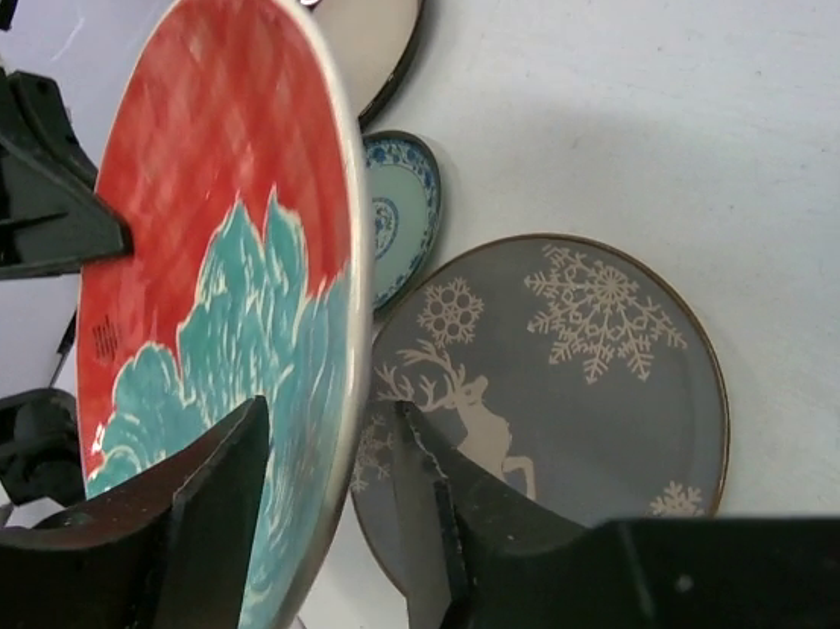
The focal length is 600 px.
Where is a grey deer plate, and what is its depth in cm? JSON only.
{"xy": [555, 359], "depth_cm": 31.2}
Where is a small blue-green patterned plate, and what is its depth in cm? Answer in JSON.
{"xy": [403, 169], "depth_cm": 43.4}
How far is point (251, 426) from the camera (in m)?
0.126
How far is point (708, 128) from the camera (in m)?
0.296
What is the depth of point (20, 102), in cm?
28.3
